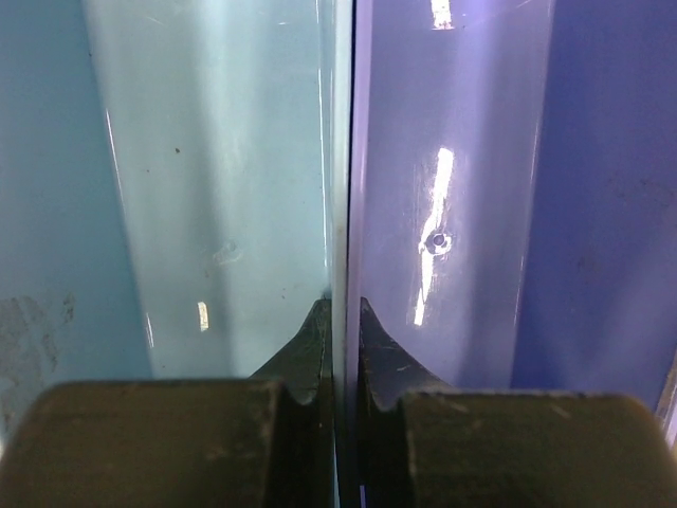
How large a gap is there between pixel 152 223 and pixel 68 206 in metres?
0.032

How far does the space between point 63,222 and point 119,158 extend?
0.035 meters

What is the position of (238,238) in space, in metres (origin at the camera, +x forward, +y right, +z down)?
(0.170, -0.043, -0.007)

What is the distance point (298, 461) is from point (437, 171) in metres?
0.132

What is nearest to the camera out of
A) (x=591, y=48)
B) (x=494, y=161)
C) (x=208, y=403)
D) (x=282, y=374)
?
(x=208, y=403)

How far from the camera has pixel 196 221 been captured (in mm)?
169

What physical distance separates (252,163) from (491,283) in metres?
0.112

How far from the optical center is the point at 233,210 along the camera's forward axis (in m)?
0.167

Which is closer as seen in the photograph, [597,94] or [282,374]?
[282,374]

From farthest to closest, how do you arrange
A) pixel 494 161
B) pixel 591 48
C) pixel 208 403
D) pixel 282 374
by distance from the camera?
pixel 494 161
pixel 591 48
pixel 282 374
pixel 208 403

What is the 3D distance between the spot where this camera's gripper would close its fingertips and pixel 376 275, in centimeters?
2.9

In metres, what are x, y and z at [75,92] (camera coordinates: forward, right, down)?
(0.143, -0.094, -0.057)

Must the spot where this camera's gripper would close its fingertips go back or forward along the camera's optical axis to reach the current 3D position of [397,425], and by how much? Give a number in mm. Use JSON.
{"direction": "back", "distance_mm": 116}

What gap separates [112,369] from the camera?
6.52 inches

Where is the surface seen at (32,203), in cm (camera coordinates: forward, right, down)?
(13.0, -9.9, -1.6)

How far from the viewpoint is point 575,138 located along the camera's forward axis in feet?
0.484

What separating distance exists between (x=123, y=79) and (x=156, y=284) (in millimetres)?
82

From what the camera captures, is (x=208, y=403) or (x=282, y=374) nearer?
(x=208, y=403)

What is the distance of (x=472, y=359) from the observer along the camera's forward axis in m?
0.189

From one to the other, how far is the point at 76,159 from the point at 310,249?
9.0 cm

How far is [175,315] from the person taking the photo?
0.182 m

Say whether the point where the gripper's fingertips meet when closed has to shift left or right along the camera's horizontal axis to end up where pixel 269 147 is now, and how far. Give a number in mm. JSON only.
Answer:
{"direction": "left", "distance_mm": 29}

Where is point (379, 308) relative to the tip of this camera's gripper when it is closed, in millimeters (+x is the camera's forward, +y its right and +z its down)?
(30, 14, 4)

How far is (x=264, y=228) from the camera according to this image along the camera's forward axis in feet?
0.551

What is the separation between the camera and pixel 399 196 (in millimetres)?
164

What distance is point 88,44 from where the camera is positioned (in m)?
0.147

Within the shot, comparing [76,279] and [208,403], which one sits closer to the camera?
[208,403]
